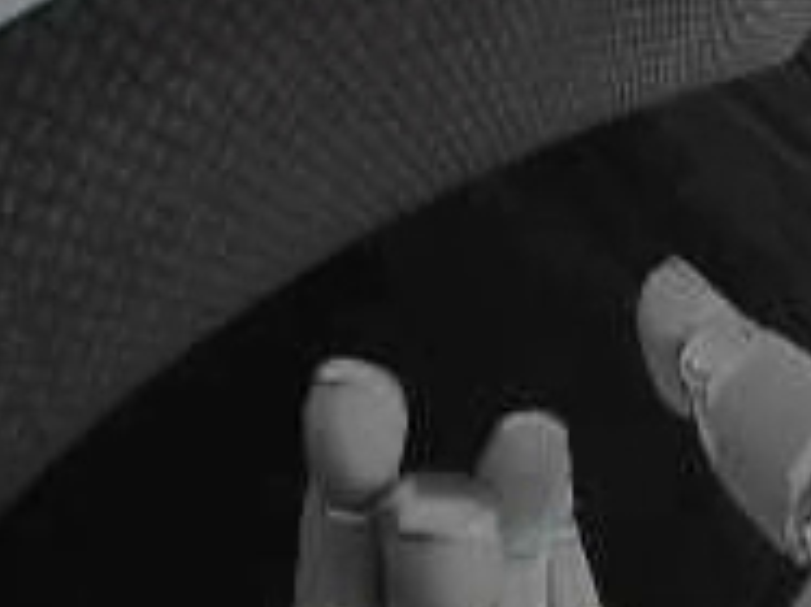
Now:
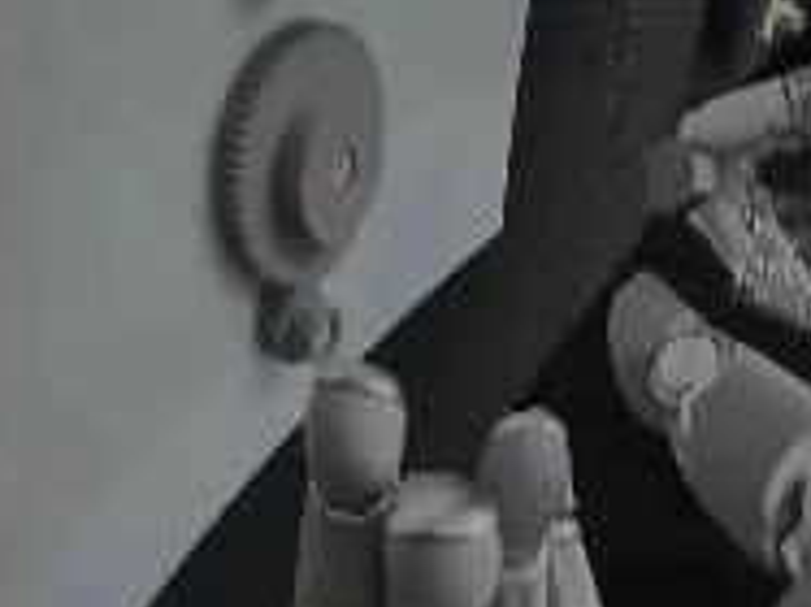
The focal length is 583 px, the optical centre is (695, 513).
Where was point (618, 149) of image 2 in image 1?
out of view
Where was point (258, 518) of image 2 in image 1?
out of view
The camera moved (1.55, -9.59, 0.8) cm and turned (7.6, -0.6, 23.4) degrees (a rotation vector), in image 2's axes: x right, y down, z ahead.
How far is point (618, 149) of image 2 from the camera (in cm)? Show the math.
Match in image 1: out of view, so can't triangulate
Depth by eye ≈ 45.4 cm
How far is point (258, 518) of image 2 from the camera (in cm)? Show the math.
Match in image 1: out of view, so can't triangulate
Depth by eye ≈ 17.3 cm
